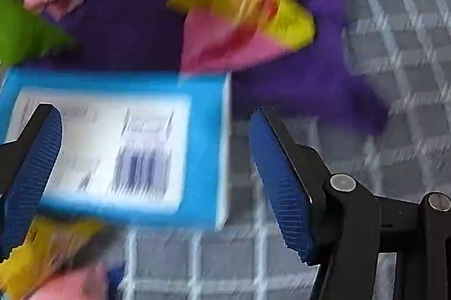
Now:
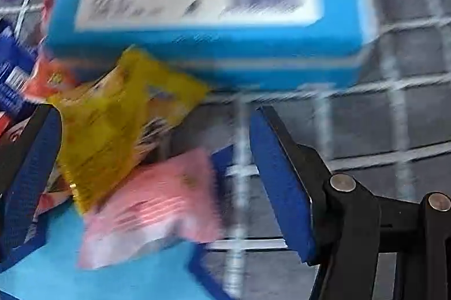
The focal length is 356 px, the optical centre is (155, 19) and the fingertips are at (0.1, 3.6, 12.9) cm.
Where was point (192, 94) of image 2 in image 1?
[88, 232]
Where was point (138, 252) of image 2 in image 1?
out of view
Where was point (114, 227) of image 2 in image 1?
out of view
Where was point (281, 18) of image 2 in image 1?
[151, 204]
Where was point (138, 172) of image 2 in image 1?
[51, 279]
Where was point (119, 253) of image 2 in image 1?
out of view
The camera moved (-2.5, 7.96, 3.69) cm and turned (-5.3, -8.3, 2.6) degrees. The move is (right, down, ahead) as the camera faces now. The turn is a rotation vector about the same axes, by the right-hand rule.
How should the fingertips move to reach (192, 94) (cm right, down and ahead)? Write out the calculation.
Same point in image 1: (88, 232)
Lens distortion: too large to triangulate
Estimated depth: about 16.7 cm
Right of the camera = (x - centre x) * depth / focal length = (192 - 155) * 16.7 / 356 = 1.7 cm
Down from the camera = (y - centre y) * depth / focal length = (94 - 19) * 16.7 / 356 = 3.5 cm
From the fingertips = (right, down, depth) - fingertips = (1.7, 3.5, 16.7) - (0.1, 3.6, 12.9) = (1.6, -0.1, 3.8) cm
Is that point where the fingertips would close? no
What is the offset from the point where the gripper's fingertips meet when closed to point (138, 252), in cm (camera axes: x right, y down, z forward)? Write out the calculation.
Same point in image 1: out of view, so can't triangulate
Estimated depth: about 14.0 cm
Right of the camera: about -0.8 cm
Down from the camera: about 10.8 cm
From the fingertips = (right, down, depth) - fingertips = (-0.8, 10.8, 14.0) - (0.1, 3.6, 12.9) = (-0.9, 7.2, 1.1) cm
Is that point where the fingertips would close? no
